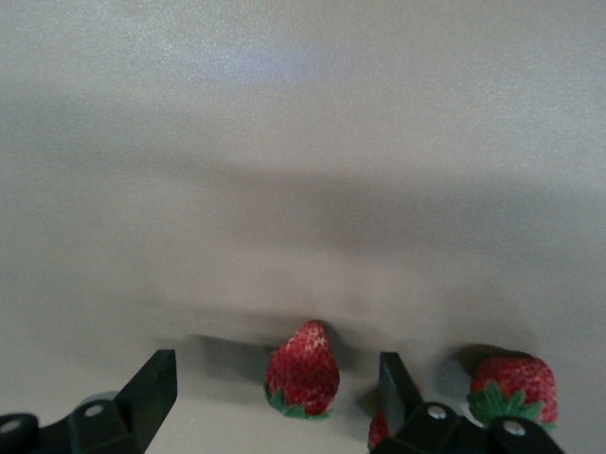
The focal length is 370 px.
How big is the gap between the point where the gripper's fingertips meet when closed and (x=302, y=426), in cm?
3.7

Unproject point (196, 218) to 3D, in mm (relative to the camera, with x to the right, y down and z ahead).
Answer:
(-43, -4, 146)

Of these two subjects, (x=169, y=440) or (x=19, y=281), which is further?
(x=169, y=440)

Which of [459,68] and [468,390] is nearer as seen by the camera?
[459,68]

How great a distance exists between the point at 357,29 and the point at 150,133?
0.084 m

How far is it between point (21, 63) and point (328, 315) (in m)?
0.150

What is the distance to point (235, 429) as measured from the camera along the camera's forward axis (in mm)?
176

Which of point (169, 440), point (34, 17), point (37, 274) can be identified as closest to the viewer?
point (34, 17)

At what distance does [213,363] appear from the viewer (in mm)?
165

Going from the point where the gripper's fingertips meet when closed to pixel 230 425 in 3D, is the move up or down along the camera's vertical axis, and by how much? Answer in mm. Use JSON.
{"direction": "down", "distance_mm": 35}

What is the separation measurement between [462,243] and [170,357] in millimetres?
125

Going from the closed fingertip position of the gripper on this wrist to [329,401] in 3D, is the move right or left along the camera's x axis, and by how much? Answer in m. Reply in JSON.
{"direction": "right", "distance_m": 0.020}

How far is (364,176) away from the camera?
0.140 meters

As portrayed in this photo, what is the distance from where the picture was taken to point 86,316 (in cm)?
16.0

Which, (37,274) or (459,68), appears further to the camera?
(37,274)

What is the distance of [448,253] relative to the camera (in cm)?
14.7

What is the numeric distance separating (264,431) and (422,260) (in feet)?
0.366

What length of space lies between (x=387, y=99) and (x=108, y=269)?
0.131 m

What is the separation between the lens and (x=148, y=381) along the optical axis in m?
0.125

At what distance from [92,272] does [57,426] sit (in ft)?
0.209

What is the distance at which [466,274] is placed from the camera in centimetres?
14.9

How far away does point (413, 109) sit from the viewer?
0.433ft

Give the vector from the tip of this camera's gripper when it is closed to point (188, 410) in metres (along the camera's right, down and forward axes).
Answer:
(-0.045, 0.027, 0.009)

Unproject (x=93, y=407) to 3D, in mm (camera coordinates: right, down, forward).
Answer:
(-63, 53, 107)

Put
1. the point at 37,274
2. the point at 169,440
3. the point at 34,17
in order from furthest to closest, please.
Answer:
the point at 169,440, the point at 37,274, the point at 34,17

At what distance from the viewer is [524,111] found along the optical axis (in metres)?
0.131

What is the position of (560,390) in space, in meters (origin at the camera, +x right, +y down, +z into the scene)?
(0.115, 0.073, 0.164)
